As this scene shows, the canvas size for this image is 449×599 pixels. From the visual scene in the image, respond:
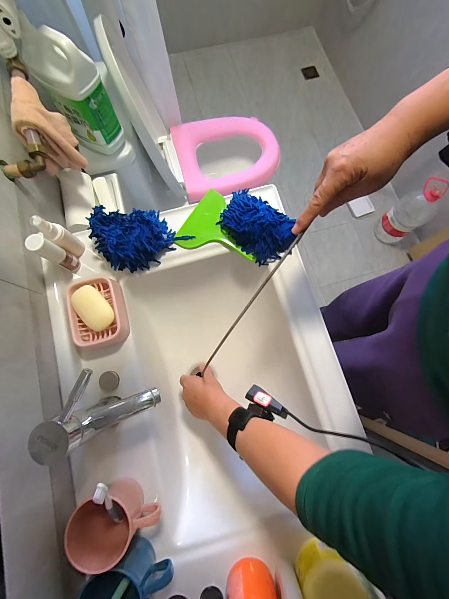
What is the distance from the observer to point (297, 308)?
49.1cm

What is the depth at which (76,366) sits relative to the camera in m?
0.474

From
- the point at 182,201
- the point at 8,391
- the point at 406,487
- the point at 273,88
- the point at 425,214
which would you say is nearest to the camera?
the point at 406,487

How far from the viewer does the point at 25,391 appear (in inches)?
17.66

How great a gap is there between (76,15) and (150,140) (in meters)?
0.453

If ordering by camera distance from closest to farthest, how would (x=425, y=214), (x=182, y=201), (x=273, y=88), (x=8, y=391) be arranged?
(x=8, y=391)
(x=182, y=201)
(x=425, y=214)
(x=273, y=88)

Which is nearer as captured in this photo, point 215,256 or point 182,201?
point 215,256

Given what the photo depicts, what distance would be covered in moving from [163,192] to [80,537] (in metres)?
0.915

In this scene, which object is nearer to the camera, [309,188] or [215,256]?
[215,256]

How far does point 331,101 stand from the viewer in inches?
58.75

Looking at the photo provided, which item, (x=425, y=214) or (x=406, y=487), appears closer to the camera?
(x=406, y=487)

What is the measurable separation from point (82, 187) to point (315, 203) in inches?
22.86

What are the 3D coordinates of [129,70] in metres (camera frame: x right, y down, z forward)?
(-0.291, -0.702, 0.794)

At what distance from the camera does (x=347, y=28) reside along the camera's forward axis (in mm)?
1283

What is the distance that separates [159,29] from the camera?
0.807m

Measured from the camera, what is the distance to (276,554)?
405 mm

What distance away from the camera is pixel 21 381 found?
0.449m

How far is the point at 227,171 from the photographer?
1.132 metres

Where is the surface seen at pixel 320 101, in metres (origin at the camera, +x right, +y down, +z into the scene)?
(0.558, -1.153, 1.507)

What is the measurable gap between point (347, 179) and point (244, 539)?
1.789 ft

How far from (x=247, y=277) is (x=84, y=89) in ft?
1.625

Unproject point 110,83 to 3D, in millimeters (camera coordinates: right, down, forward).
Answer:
(-277, -524, 628)

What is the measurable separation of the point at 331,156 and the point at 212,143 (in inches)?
34.93
